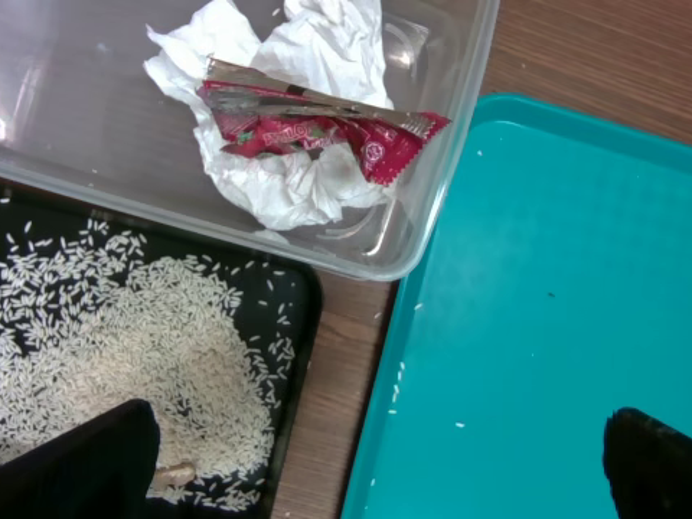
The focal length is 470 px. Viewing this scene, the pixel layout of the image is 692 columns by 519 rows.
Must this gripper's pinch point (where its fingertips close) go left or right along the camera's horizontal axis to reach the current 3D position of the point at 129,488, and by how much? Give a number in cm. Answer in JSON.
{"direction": "left", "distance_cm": 4.6}

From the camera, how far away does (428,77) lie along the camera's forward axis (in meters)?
0.318

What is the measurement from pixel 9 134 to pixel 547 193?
1.169 ft

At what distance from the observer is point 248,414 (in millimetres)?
314

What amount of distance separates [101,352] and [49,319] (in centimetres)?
3.8

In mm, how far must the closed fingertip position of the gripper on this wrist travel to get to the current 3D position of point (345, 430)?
239

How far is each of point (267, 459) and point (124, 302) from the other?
138 millimetres

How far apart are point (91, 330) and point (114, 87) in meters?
0.158

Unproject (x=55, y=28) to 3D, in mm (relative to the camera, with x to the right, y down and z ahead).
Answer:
(-185, -148, 313)

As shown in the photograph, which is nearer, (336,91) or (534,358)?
(336,91)

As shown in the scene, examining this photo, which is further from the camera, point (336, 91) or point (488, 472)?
point (488, 472)

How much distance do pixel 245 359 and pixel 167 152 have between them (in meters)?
0.145

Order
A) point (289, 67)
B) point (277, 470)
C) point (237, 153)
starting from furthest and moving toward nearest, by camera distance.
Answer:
1. point (277, 470)
2. point (237, 153)
3. point (289, 67)

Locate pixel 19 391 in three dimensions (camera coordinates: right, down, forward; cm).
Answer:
(-20.5, 8.3, 31.0)

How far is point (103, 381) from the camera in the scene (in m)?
0.310

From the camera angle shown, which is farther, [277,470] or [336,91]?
[277,470]

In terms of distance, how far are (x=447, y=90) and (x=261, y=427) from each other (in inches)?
10.14

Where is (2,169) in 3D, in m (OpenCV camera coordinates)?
(-0.186, -0.049, 0.268)

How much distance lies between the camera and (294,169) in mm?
288

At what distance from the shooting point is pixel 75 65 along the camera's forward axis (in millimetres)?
314

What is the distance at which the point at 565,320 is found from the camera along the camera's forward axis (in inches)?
12.59

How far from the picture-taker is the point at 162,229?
0.311m

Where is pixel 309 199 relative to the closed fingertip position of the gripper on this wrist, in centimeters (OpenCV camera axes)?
(-2.8, -7.0, 19.3)

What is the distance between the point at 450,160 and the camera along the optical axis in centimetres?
21.6

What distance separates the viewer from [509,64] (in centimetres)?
32.2

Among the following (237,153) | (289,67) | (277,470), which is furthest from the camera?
(277,470)

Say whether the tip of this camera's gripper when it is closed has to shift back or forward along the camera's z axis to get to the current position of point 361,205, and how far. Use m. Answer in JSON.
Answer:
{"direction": "forward", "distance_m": 0.206}
